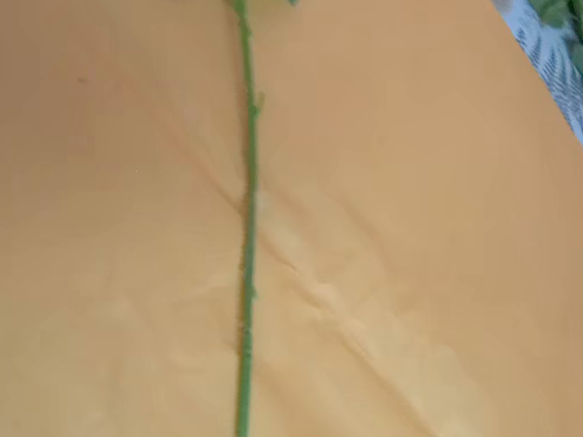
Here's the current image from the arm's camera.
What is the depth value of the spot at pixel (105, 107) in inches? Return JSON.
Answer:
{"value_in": 11.2}
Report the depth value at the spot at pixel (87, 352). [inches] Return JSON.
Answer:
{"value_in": 10.2}
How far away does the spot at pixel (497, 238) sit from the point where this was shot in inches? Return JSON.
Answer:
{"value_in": 15.9}
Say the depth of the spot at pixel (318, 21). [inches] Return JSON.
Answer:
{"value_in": 14.1}
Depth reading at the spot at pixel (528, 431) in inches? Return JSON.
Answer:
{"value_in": 15.1}
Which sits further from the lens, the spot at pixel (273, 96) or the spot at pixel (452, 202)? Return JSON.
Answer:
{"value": "spot at pixel (452, 202)"}
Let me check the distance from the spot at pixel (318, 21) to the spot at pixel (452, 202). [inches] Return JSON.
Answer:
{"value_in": 5.6}
